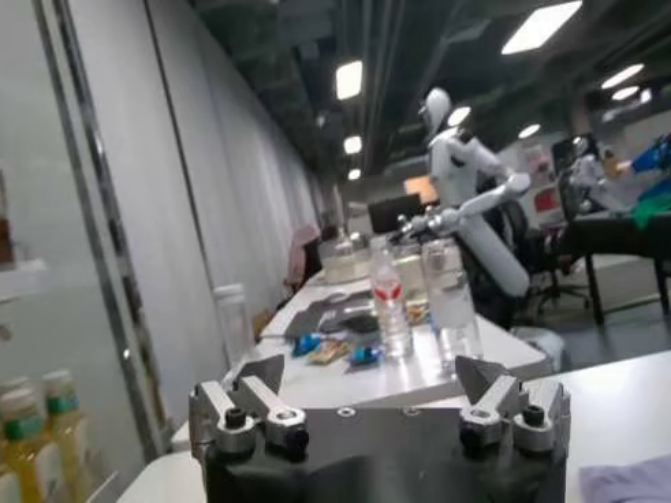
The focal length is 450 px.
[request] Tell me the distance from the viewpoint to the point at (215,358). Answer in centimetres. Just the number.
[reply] 290.4
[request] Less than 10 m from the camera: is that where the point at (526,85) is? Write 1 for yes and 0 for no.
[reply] 1
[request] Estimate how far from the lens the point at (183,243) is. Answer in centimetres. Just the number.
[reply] 282.0
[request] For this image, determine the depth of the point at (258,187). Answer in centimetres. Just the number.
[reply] 527.9
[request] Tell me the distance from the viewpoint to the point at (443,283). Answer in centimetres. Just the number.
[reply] 69.8
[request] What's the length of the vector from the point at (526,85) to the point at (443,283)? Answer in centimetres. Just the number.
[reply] 764.8
